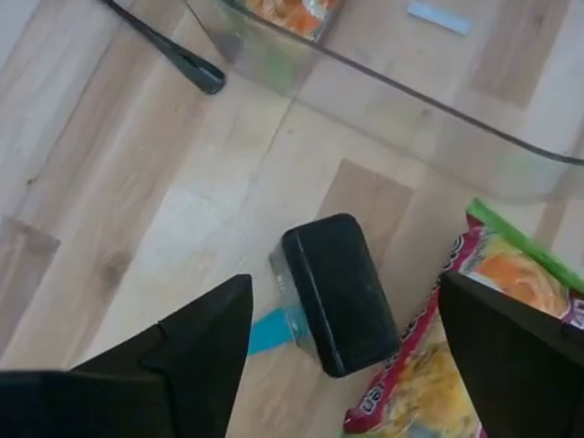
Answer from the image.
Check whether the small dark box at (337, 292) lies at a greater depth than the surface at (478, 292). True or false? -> True
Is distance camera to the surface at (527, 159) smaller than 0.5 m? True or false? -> True
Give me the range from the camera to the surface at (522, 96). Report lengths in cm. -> The camera is 23.7 cm from the surface at (522, 96).
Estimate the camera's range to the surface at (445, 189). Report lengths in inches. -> Depth: 9.2 in.
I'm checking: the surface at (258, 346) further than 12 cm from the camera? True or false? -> True
